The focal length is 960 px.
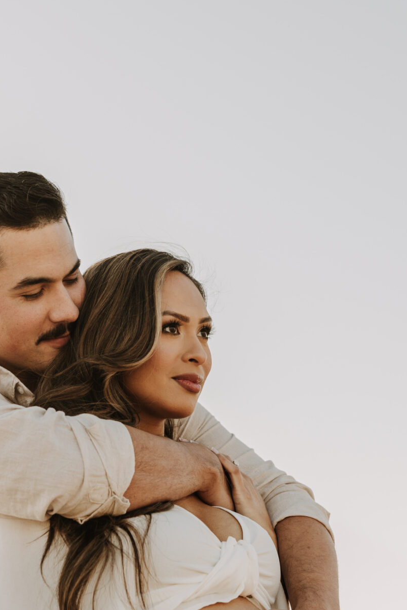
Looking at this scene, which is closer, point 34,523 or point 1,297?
point 34,523

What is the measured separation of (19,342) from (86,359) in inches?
12.0

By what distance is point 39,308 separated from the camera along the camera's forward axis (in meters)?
3.53

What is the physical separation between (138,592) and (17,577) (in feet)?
1.11

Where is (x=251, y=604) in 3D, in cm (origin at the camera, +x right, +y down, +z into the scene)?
(14, 91, 290)

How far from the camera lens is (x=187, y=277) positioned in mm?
3698

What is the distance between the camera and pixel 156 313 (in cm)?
346

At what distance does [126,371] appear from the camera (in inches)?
136

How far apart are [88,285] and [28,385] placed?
0.46 metres

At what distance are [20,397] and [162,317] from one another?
59cm

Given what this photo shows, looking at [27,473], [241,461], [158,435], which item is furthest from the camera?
[241,461]

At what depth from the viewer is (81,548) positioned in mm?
2642

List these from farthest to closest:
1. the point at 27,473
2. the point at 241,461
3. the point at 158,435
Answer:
the point at 241,461 → the point at 158,435 → the point at 27,473

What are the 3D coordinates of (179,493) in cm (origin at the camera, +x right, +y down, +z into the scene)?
(-7, 56, 282)

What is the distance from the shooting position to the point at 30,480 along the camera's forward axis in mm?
2509

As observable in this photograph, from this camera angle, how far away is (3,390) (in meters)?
3.39

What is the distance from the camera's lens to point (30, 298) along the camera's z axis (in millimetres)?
3532

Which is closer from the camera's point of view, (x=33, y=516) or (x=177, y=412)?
(x=33, y=516)

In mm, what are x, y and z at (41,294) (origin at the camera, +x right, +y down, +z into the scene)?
(-606, -38, 3541)

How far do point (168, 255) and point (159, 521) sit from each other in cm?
118

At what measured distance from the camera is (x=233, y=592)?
281cm

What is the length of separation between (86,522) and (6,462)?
13.4 inches

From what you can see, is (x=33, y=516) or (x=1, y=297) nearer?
(x=33, y=516)
